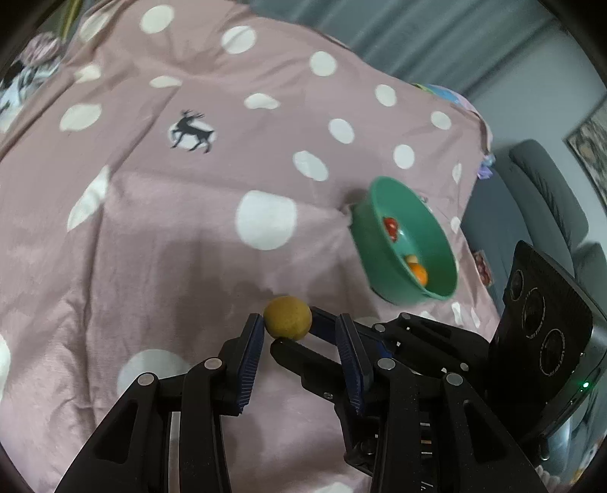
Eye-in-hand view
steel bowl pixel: Not in frame
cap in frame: No
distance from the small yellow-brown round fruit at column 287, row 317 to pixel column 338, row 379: 4.0cm
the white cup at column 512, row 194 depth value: Not in this picture
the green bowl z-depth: 25.9cm
